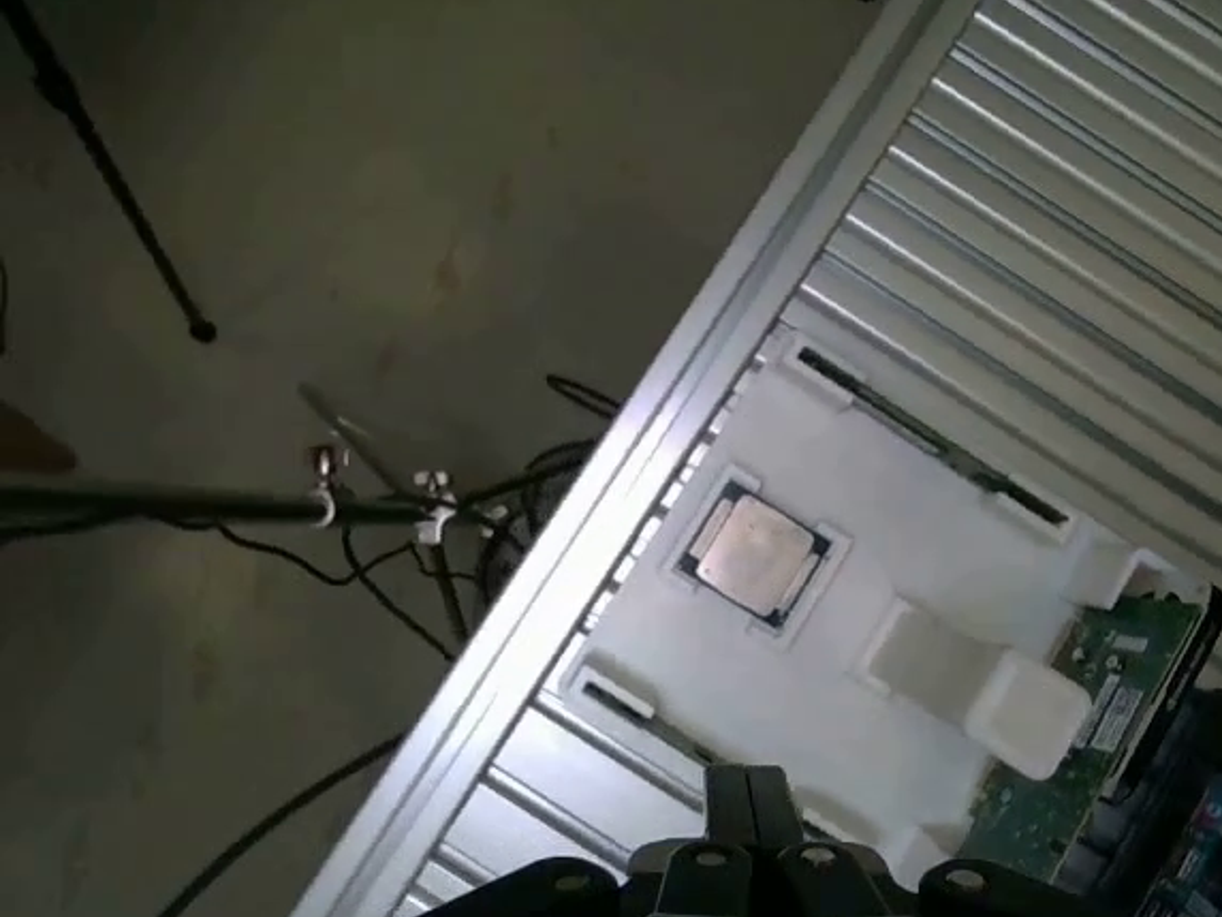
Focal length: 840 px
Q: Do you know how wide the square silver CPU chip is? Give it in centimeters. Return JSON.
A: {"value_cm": 5.0}
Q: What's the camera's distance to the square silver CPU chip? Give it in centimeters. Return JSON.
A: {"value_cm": 35.6}
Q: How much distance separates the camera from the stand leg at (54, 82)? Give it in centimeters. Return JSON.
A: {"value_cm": 82.8}
